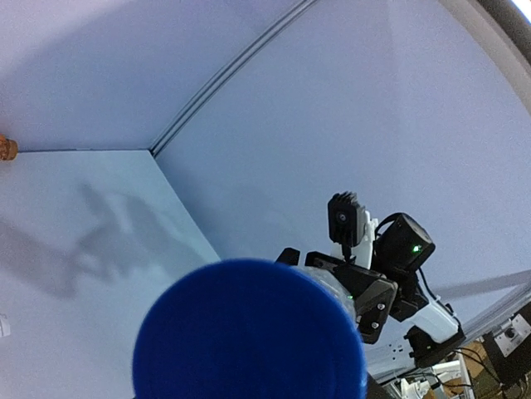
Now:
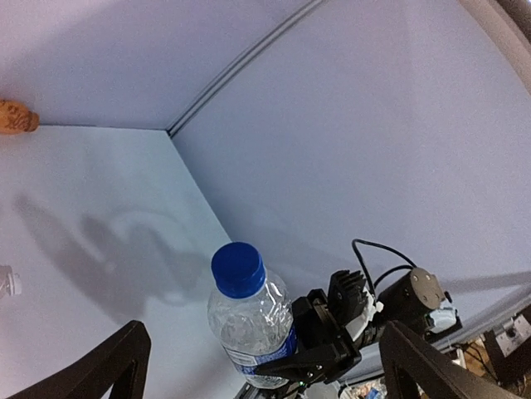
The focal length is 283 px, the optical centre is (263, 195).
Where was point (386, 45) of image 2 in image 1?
[369, 52]
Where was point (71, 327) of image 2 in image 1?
[63, 363]
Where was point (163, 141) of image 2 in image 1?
[145, 161]
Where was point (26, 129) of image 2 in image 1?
[4, 157]
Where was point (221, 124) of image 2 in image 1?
[205, 141]
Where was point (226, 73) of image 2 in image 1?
[207, 89]
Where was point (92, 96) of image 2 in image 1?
[71, 119]
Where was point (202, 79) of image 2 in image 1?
[182, 96]
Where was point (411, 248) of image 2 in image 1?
hidden
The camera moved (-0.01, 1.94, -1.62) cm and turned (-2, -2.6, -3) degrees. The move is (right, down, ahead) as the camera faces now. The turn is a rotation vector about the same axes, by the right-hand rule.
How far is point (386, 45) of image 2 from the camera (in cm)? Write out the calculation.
In image 1: (369, 52)
Lens distortion: too large to triangulate
Depth ≈ 62.2 cm
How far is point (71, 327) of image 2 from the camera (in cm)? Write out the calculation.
In image 1: (63, 363)
Lens distortion: too large to triangulate
Depth ≈ 33.1 cm
